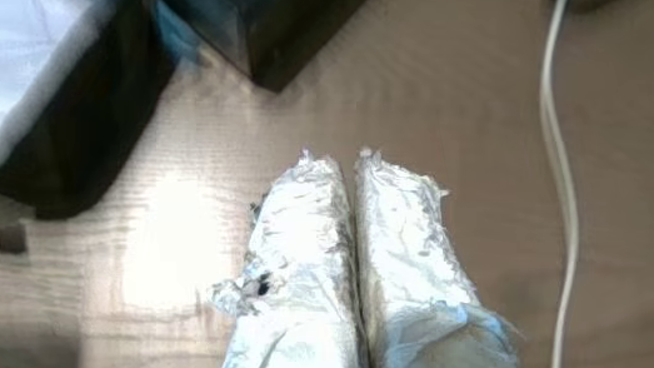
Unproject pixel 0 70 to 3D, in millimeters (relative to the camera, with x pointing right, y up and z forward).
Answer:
(-295, 101, 719)

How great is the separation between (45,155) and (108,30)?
107 mm

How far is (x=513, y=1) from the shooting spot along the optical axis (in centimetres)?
77.1

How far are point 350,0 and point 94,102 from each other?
0.26 m

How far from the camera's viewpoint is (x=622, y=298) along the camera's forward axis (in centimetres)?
71.9

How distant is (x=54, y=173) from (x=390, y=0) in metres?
0.34

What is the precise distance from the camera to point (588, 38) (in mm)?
764

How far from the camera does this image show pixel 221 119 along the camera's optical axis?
731mm

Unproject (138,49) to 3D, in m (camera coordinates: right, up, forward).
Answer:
(-0.157, 0.110, 0.668)

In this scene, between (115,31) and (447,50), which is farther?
(447,50)

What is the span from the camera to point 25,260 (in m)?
0.69

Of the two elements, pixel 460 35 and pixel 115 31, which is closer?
pixel 115 31

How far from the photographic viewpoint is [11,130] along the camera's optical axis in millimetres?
556

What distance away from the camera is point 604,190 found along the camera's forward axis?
2.416 feet

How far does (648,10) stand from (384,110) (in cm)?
26.4

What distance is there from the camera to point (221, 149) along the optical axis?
0.73m

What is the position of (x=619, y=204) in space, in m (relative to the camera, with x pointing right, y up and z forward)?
(0.259, -0.020, 0.735)

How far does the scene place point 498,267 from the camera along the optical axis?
28.30 inches

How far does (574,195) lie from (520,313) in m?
0.12

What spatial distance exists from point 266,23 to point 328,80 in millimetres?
118

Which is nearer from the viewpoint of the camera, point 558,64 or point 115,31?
point 115,31
